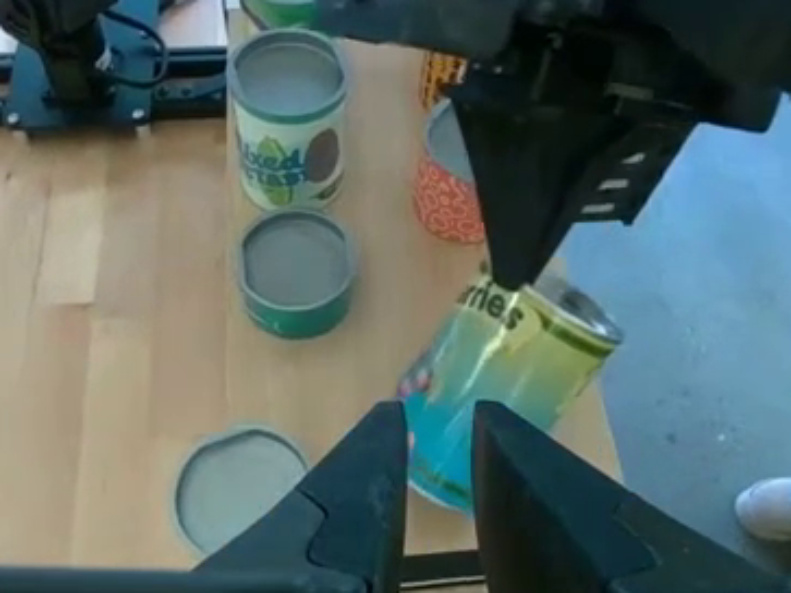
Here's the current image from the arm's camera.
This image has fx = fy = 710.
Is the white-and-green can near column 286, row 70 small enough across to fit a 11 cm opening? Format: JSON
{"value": true}
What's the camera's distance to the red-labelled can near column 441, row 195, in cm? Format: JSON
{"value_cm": 39.8}
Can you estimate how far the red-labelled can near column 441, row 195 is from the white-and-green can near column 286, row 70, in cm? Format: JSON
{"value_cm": 10.8}
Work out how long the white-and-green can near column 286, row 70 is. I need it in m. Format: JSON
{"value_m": 0.095}
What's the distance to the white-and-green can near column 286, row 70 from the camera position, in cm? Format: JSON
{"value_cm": 37.4}
